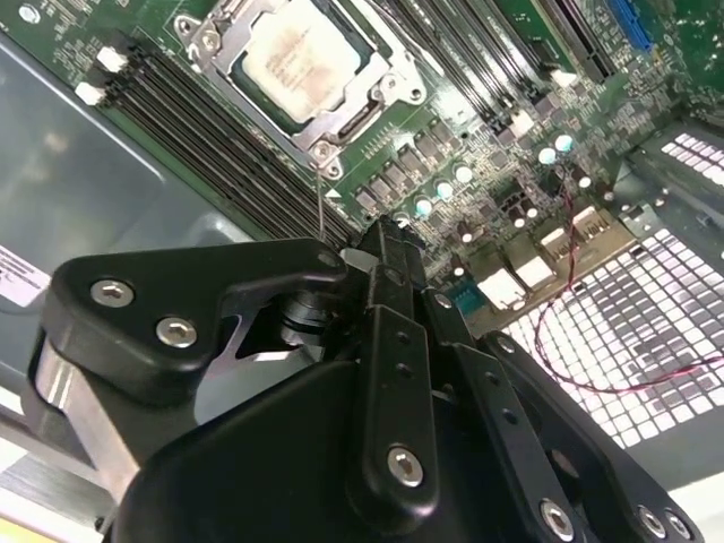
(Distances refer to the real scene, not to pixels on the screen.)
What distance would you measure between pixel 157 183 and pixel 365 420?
0.208 meters

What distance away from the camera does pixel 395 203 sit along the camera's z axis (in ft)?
0.797

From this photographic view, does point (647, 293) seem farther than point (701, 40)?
Yes

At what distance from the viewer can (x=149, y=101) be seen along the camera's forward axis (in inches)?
8.48

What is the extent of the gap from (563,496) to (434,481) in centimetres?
2.3

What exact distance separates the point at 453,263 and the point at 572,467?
0.565ft

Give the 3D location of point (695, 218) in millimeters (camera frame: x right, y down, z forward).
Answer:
(146, -22, 192)

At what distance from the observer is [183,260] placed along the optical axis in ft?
0.280

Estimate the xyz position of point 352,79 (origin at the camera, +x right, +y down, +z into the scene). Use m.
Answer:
(-0.003, -0.086, 0.204)

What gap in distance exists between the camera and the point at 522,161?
0.228 meters

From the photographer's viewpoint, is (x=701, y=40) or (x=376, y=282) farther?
(x=701, y=40)

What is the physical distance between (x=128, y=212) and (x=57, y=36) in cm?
8.6

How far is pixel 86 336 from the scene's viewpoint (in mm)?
65

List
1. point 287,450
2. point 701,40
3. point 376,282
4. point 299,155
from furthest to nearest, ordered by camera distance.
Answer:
point 299,155 > point 701,40 > point 376,282 > point 287,450

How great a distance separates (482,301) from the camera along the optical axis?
26.3cm

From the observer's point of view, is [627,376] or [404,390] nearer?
[404,390]

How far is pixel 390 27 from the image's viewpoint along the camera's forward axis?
196mm

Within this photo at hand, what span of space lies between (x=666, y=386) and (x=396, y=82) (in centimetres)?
16.5

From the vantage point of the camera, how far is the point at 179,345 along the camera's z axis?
0.223ft

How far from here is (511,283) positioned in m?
0.234

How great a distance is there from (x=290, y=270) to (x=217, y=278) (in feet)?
0.060

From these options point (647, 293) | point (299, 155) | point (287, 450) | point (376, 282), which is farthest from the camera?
point (299, 155)

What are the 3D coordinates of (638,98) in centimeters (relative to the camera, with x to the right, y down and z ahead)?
(13.2, -8.1, 21.0)
